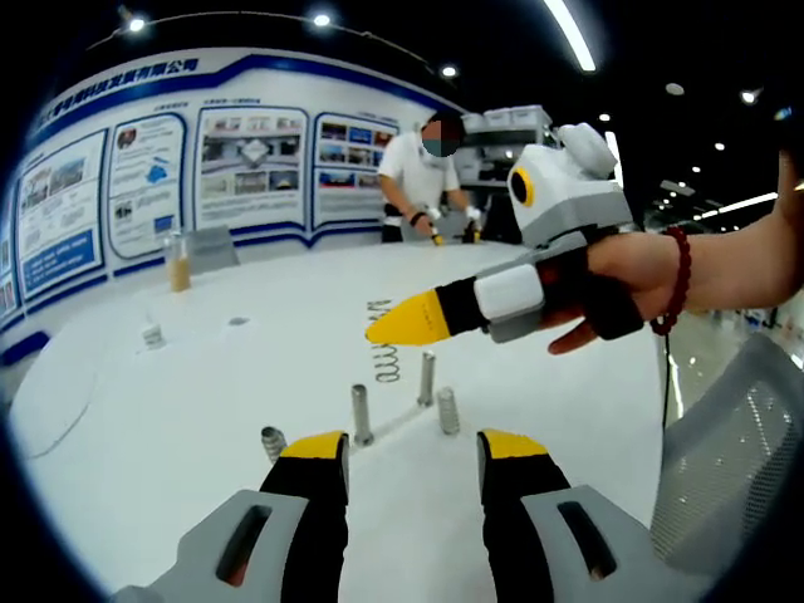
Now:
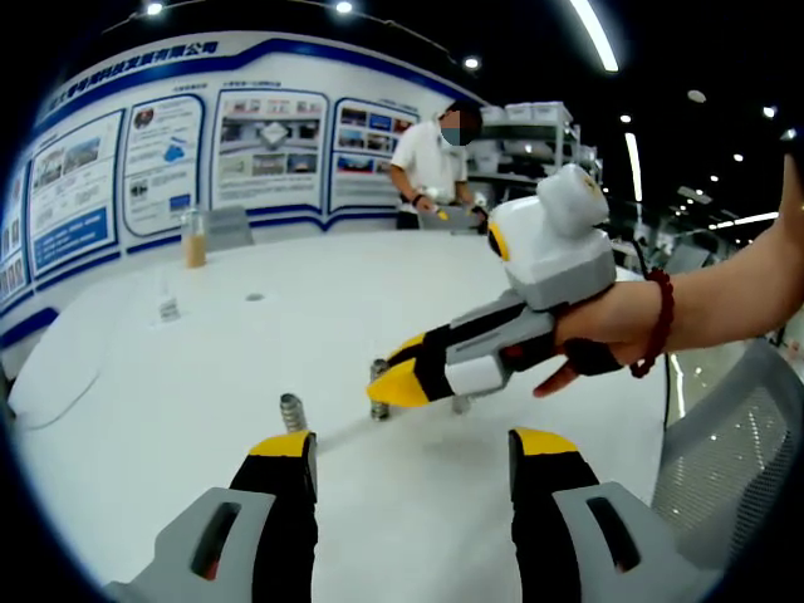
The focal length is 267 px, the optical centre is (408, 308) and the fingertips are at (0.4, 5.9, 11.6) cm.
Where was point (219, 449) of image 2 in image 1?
[208, 481]
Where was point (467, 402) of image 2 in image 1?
[455, 420]
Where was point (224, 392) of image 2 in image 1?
[210, 423]
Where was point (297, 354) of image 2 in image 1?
[281, 381]
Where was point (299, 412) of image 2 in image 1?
[281, 446]
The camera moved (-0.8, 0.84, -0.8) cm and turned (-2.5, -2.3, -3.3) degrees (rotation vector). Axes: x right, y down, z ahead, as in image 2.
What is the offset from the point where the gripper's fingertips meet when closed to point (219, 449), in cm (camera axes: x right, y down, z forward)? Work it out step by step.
Same point in image 1: (208, 481)
Lens distortion: too large to triangulate
Depth by eye ~ 15.3 cm
Right of the camera ~ -15.3 cm
Down from the camera ~ 11.4 cm
From the fingertips = (right, down, depth) - fingertips = (-15.3, 11.4, 15.3) - (0.4, 5.9, 11.6) = (-15.7, 5.5, 3.7) cm
If I closed now, would that point be between the fingertips? no
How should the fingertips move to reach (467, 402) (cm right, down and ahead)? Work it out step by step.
Same point in image 1: (455, 420)
Lens distortion: too large to triangulate
Depth by eye ~ 23.3 cm
Right of the camera ~ 5.5 cm
Down from the camera ~ 8.7 cm
From the fingertips = (right, down, depth) - fingertips = (5.5, 8.7, 23.3) - (0.4, 5.9, 11.6) = (5.1, 2.8, 11.7) cm
If I closed now, would that point be between the fingertips? no
